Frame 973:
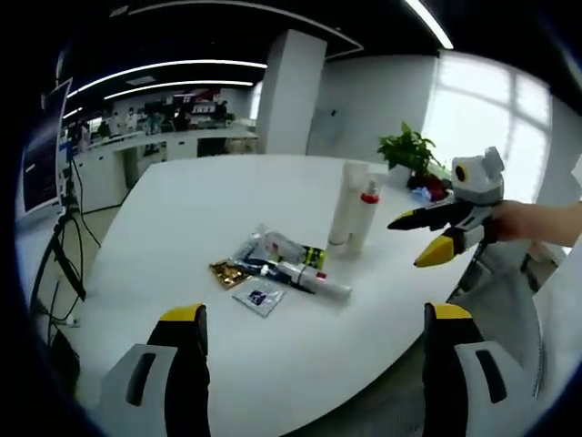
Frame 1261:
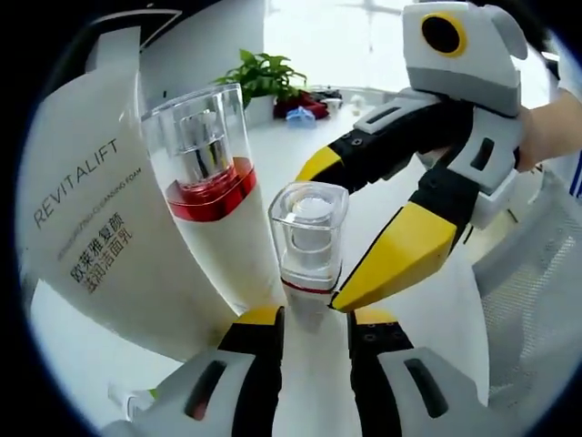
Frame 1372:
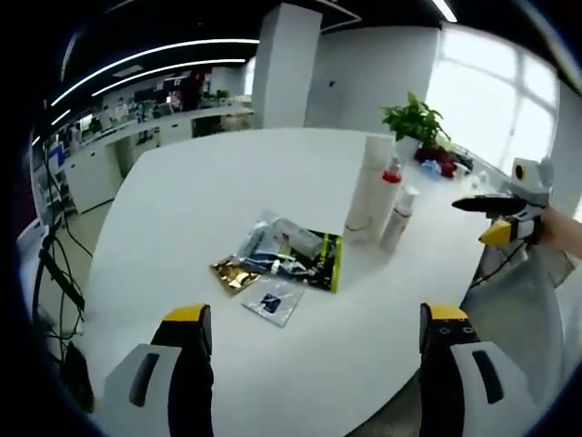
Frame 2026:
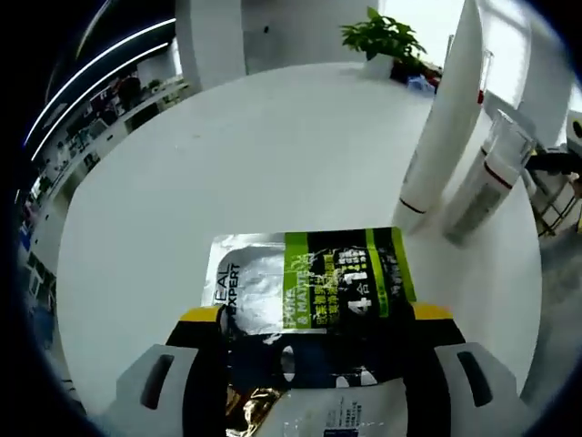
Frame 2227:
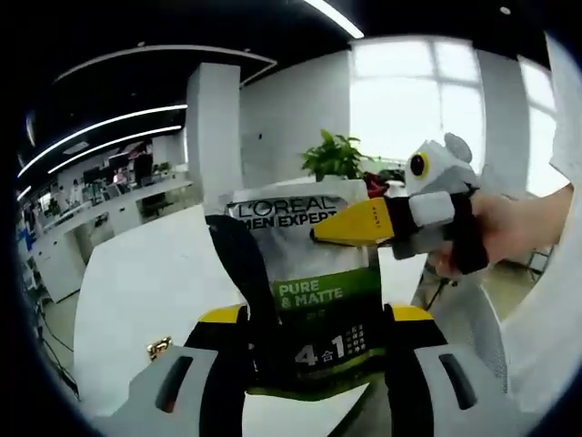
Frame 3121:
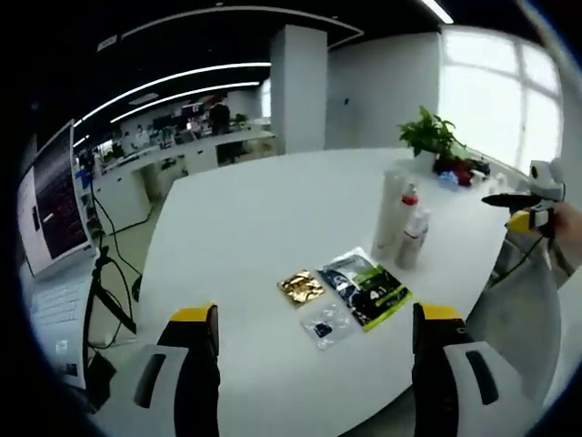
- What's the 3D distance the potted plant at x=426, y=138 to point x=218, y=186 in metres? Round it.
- 1.05 meters
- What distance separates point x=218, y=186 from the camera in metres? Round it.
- 0.74 meters
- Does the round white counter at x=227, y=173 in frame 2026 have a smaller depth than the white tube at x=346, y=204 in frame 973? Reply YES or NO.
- YES
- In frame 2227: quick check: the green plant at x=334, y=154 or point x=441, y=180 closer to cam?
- point x=441, y=180
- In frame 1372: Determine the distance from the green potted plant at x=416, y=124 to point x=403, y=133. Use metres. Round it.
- 0.09 meters
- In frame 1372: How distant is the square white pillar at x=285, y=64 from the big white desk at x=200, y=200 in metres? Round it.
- 2.67 meters
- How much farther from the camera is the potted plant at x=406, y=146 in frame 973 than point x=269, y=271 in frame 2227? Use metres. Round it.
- 0.85 meters
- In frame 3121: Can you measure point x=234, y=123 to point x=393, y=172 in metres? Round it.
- 3.88 meters
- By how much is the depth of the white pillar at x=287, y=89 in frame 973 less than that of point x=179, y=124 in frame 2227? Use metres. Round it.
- 1.70 meters
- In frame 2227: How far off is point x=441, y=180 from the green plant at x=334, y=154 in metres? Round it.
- 0.93 meters
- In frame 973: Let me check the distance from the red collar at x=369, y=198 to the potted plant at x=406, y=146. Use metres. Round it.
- 0.86 meters
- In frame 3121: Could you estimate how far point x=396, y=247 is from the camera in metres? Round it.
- 0.38 meters
